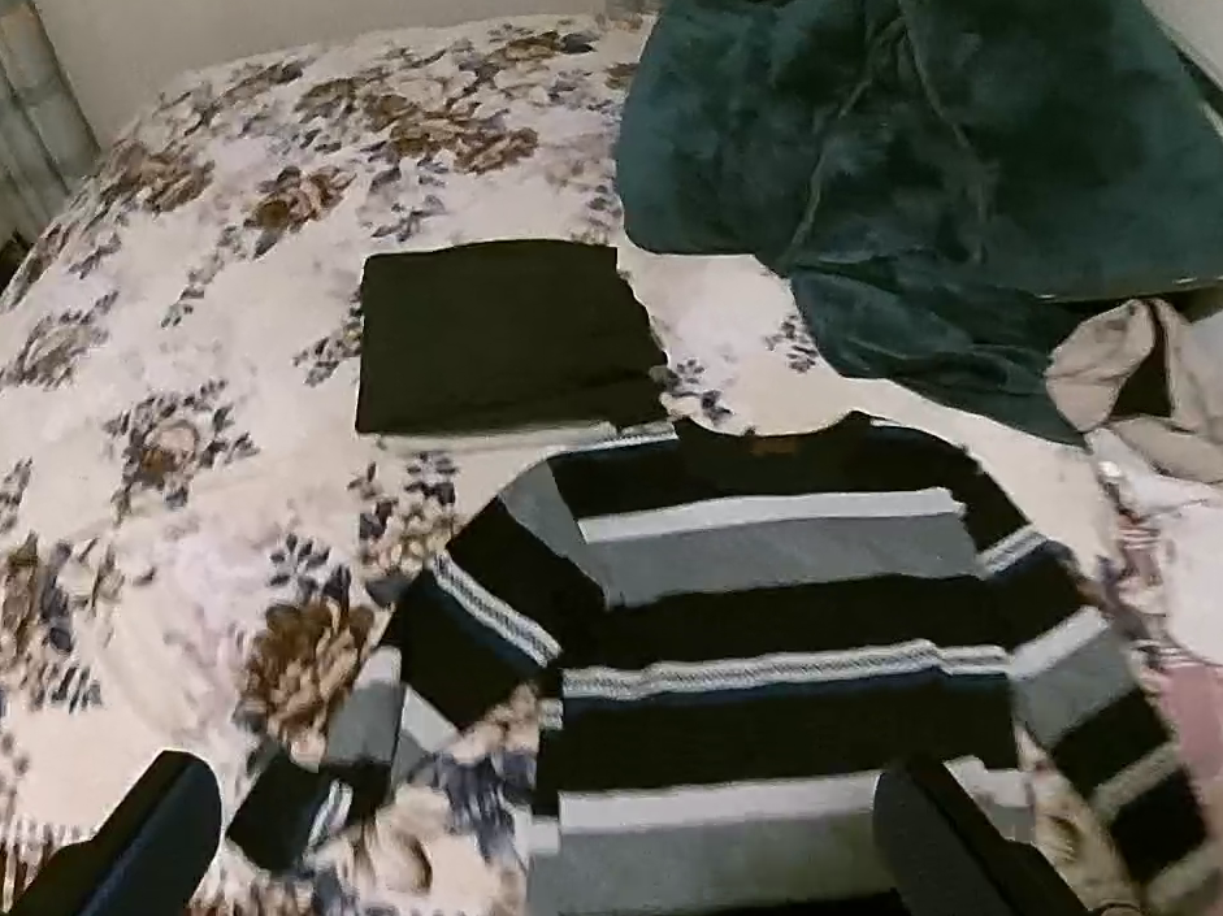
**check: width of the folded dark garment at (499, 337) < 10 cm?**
no

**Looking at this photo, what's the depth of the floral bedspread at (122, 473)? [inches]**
33.2 in

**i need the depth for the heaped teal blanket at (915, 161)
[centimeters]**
83.7 cm

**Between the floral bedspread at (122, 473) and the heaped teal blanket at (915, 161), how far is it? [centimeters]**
102.6 cm

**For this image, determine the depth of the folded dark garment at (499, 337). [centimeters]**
79.8 cm

